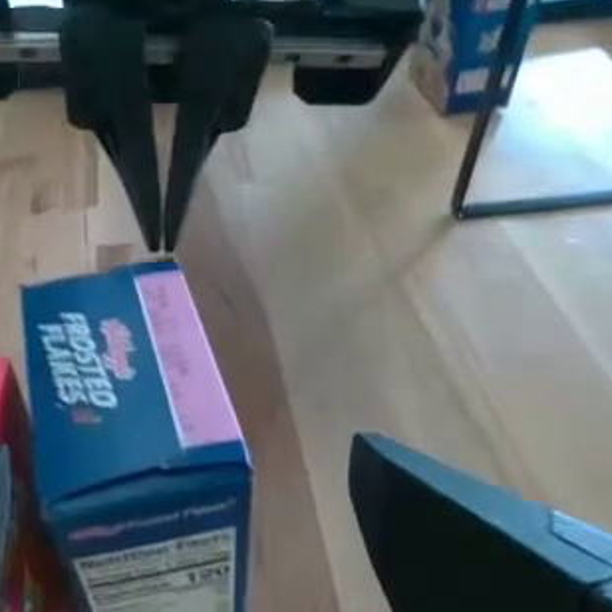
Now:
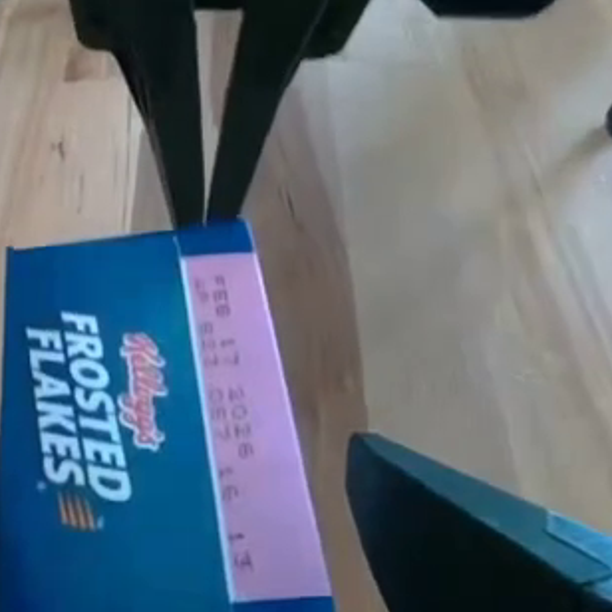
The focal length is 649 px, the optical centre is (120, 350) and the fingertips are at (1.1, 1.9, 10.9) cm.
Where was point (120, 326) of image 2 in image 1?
[99, 316]
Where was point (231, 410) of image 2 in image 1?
[174, 353]
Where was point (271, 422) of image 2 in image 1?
[199, 358]
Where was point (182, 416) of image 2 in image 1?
[144, 361]
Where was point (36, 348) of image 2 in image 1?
[46, 334]
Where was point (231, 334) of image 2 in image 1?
[171, 315]
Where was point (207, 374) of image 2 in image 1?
[158, 338]
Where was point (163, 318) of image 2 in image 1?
[127, 310]
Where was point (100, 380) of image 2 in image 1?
[89, 347]
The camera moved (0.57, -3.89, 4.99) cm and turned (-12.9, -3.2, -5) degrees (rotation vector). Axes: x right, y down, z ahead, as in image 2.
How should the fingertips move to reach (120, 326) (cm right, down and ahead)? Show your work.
In image 1: (99, 316)
Lens distortion: small
Without the rotation = (99, 316) rotated by (12.9, 3.2, 5) degrees = (145, 165)
Parallax in y = 165 − 326 = -161 px
Pixels from centre = 165 − 350 = -185 px
Depth = (focal length × move down − pixels from centre × move ahead) / parallax = (649 × (-3.89) − (-185) × 4.99) / (-161) = (-2524.61 − (-923.15)) / (-161) = -1601.46 / (-161) = 9.9 cm
Right of the camera = (x − centre x) × depth / focal length = (120 − 120) × 9.9 / 649 = 0.0 cm
Down from the camera = (y − centre y) × depth / focal length = (326 − 350) × 9.9 / 649 = -0.4 cm
Offset = (right, down, depth) − fingertips = (0.0, -0.4, 9.9) − (1.1, 1.9, 10.9) = (-1.1, -2.3, -1.0) cm
Between the fingers? no
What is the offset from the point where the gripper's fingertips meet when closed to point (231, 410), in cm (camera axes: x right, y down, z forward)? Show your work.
In image 1: (174, 353)
Lens distortion: small
Without the rotation = (174, 353) rotated by (12.9, 3.2, 5) degrees = (219, 211)
Parallax in y = 211 − 410 = -199 px
Pixels from centre = 211 − 350 = -139 px
Depth = (focal length × move down − pixels from centre × move ahead) / parallax = (649 × (-3.89) − (-139) × 4.99) / (-199) = (-2524.61 − (-693.61)) / (-199) = -1831 / (-199) = 9.2 cm
Right of the camera = (x − centre x) × depth / focal length = (231 − 120) × 9.2 / 649 = 1.6 cm
Down from the camera = (y − centre y) × depth / focal length = (410 − 350) × 9.2 / 649 = 0.9 cm
Offset = (right, down, depth) − fingertips = (1.6, 0.9, 9.2) − (1.1, 1.9, 10.9) = (0.5, -1.0, -1.7) cm
Between the fingers? maybe
